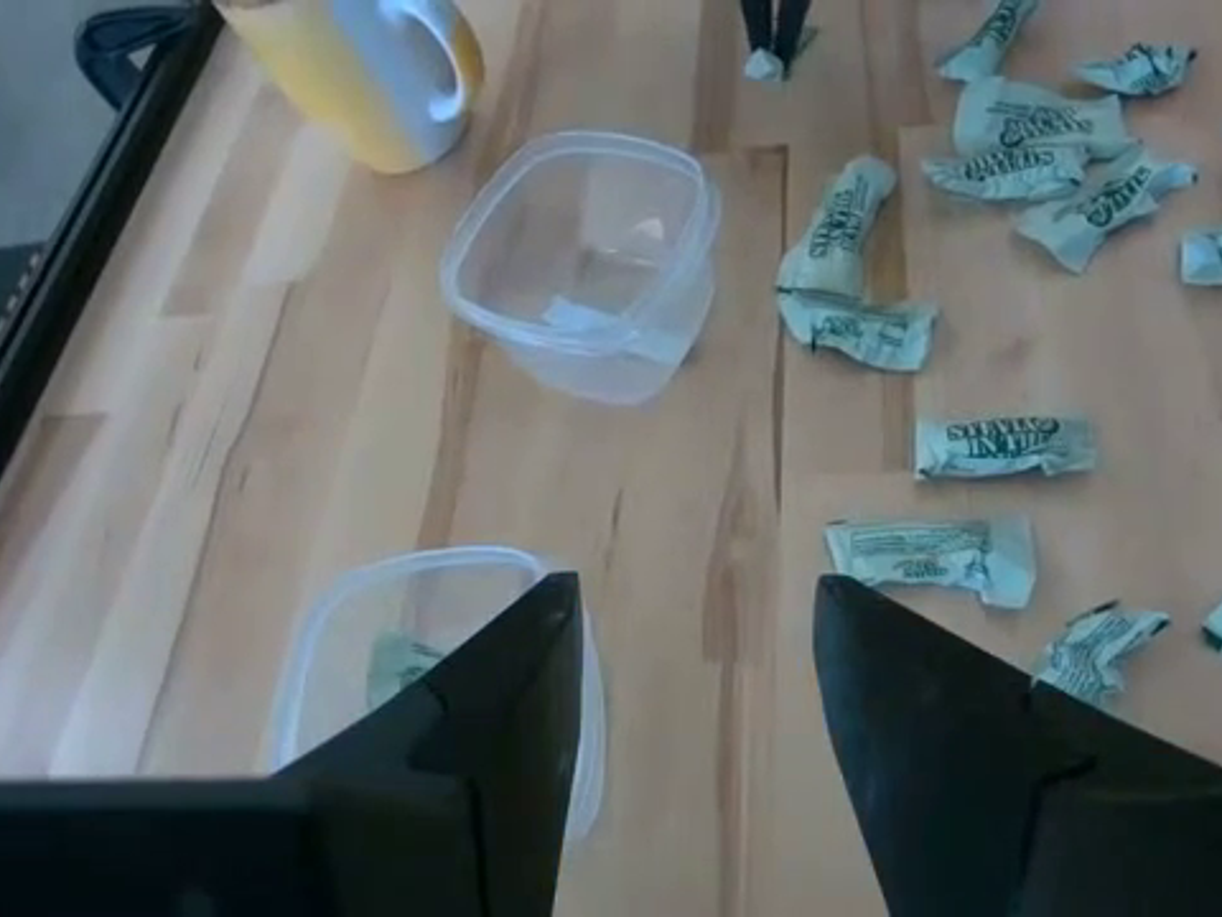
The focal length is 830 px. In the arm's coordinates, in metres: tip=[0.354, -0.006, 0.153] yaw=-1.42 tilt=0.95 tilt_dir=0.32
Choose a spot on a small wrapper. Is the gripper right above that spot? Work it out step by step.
Small wrapper: pixel (994, 447)
Where the gripper would land: (787, 814)
Offset right in the image ≈ 0.073 m
Offset up in the image ≈ 0.096 m
Image right, in the arm's axes = (cos(yaw), sin(yaw)) = (cos(-1.42), sin(-1.42)) = (0.150, -0.989)
Image up, in the arm's axes = (-sin(yaw), cos(yaw)) = (0.989, 0.150)
Move = offset right · image right + offset up · image up = 0.073 · (0.150, -0.989) + 0.096 · (0.989, 0.150) = (0.106, -0.058) m
New position = tip + move = (0.354, -0.006) + (0.106, -0.058) = (0.460, -0.064) m
Distance to move = √(0.106² + (-0.058)²) = 0.121 m
Lined up (within 0.02 m)? 0.121 ≥ 0.02, so no
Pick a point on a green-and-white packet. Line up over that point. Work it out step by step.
Green-and-white packet: pixel (971, 556)
Where the gripper would land: (787, 814)
Offset right in the image ≈ 0.060 m
Offset up in the image ≈ 0.065 m
Image right, in the arm's axes = (cos(yaw), sin(yaw)) = (cos(-1.42), sin(-1.42)) = (0.150, -0.989)
Image up, in the arm's axes = (-sin(yaw), cos(yaw)) = (0.989, 0.150)
Move = offset right · image right + offset up · image up = 0.060 · (0.150, -0.989) + 0.065 · (0.989, 0.150) = (0.073, -0.050) m
New position = tip + move = (0.354, -0.006) + (0.073, -0.050) = (0.427, -0.056) m
Distance to move = √(0.073² + (-0.050)²) = 0.088 m
Lined up already (within 0.02 m)? 0.088 ≥ 0.02, so no
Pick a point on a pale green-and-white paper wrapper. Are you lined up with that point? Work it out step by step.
Pale green-and-white paper wrapper: pixel (1067, 227)
Where the gripper would land: (787, 814)
Offset right in the image ≈ 0.116 m
Offset up in the image ≈ 0.177 m
Image right, in the arm's axes = (cos(yaw), sin(yaw)) = (cos(-1.42), sin(-1.42)) = (0.150, -0.989)
Image up, in the arm's axes = (-sin(yaw), cos(yaw)) = (0.989, 0.150)
Move = offset right · image right + offset up · image up = 0.116 · (0.150, -0.989) + 0.177 · (0.989, 0.150) = (0.192, -0.088) m
New position = tip + move = (0.354, -0.006) + (0.192, -0.088) = (0.546, -0.094) m
Distance to move = √(0.192² + (-0.088)²) = 0.211 m
Lined up (within 0.02 m)? 0.211 ≥ 0.02, so no
